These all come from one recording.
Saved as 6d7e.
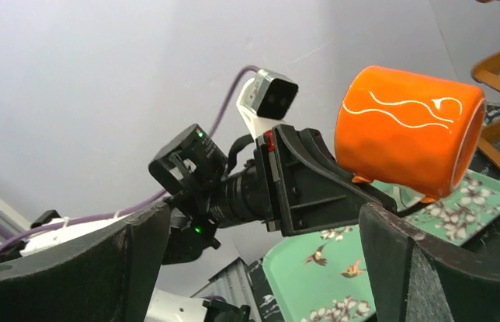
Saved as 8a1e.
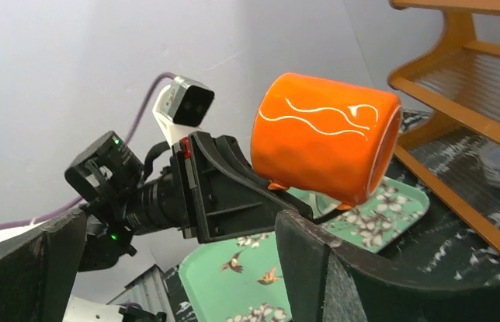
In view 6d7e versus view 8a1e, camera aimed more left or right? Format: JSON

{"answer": "left"}

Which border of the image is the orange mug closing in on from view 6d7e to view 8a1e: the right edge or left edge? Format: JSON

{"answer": "left edge"}

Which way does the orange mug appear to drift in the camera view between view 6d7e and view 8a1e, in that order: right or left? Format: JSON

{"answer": "left"}

